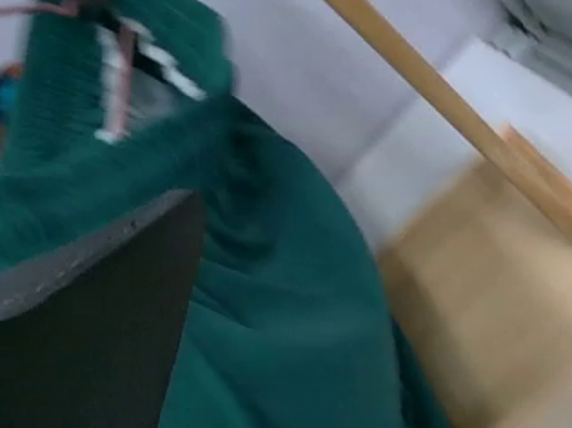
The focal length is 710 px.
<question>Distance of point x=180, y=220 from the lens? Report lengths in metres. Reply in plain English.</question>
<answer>Relative to the camera, point x=180, y=220 sits at a depth of 0.137 meters.</answer>
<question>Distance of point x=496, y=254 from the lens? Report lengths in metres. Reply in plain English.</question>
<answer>Relative to the camera, point x=496, y=254 sits at a depth of 0.630 meters.</answer>
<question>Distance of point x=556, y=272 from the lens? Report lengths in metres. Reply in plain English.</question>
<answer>Relative to the camera, point x=556, y=272 sits at a depth of 0.576 meters.</answer>
